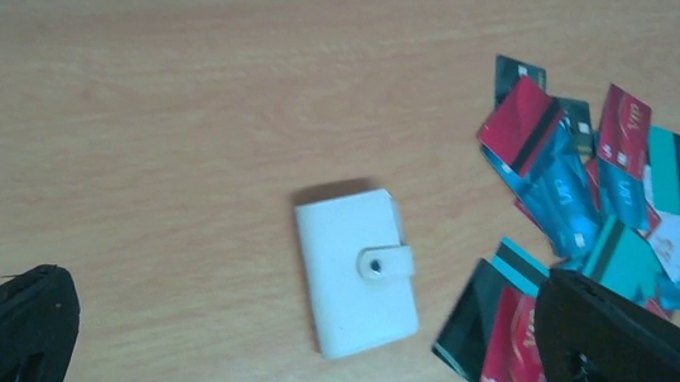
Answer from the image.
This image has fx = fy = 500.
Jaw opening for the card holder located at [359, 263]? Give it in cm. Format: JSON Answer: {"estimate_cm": 7.8}
